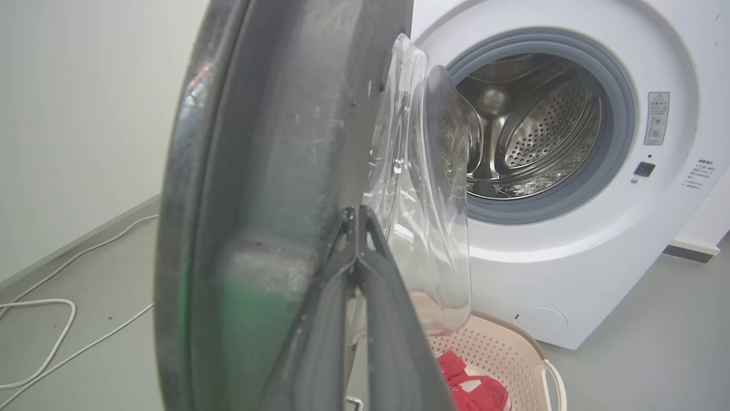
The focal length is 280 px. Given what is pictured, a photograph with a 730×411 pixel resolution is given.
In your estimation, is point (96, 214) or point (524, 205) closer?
point (524, 205)

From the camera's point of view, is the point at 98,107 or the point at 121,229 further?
the point at 121,229

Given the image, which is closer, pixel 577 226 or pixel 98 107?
pixel 577 226

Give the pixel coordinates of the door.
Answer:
(274,143)

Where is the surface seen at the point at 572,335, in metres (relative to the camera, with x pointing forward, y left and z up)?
(0.630, -0.484, -0.320)

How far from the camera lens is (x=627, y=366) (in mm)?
653

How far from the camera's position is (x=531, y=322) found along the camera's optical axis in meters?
0.645

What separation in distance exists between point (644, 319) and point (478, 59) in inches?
36.07

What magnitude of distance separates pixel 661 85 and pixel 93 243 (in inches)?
55.96

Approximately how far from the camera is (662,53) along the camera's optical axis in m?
0.361

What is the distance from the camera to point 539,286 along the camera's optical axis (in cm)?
58.9

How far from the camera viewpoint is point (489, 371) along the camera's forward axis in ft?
1.968

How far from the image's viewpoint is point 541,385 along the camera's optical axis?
0.480 metres

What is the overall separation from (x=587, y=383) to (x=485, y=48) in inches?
29.91

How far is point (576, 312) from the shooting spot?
59.3 cm

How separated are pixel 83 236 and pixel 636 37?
132.1 centimetres

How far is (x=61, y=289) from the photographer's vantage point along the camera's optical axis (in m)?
0.719

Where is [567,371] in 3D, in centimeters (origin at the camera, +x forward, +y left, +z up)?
(63.6, -48.0, -41.0)
